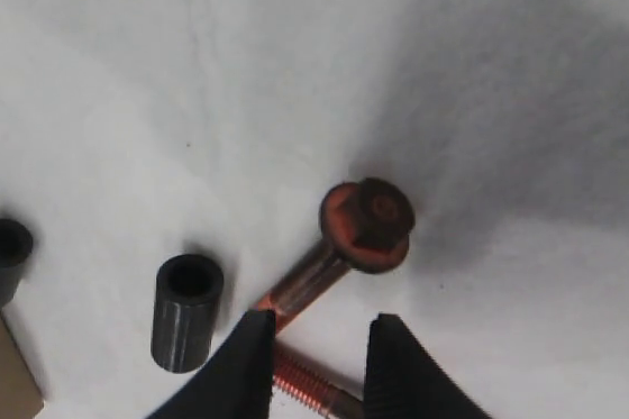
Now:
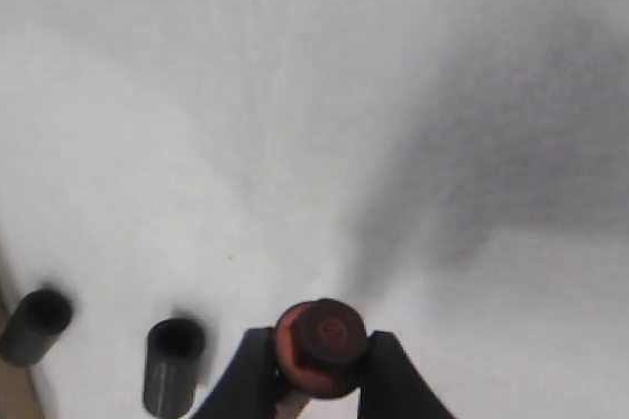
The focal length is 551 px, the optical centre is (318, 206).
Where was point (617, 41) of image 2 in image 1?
out of view
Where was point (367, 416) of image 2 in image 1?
on the gripper
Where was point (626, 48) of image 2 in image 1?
out of view
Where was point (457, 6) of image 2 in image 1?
out of view
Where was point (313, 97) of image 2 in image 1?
out of view
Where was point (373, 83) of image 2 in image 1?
out of view
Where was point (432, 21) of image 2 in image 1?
out of view
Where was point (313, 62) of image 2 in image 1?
out of view
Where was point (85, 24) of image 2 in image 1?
out of view
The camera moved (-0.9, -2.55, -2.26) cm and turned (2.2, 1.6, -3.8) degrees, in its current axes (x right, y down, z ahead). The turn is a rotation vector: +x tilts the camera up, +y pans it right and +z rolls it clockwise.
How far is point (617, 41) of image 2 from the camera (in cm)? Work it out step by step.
In image 1: out of view, so can't triangulate
Depth by eye ≈ 8.9 cm
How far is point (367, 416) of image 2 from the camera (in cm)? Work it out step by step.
In image 1: it moves with the camera, so can't triangulate
Depth by eye ≈ 11.4 cm
